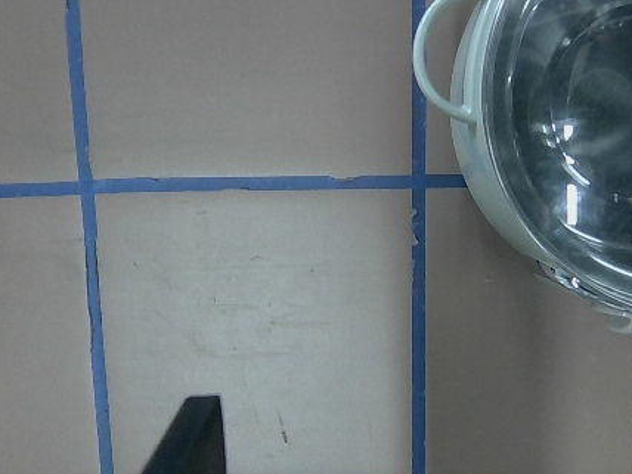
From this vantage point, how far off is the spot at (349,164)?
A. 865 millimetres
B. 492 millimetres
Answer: B
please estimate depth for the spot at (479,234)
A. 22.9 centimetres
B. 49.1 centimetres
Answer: B
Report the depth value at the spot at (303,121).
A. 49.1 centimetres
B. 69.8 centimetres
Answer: A
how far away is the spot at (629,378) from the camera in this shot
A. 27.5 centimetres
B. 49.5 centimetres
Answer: B
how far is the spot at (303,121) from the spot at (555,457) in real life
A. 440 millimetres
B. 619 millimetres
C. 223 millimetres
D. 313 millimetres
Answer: D
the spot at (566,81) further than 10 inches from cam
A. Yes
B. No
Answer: A
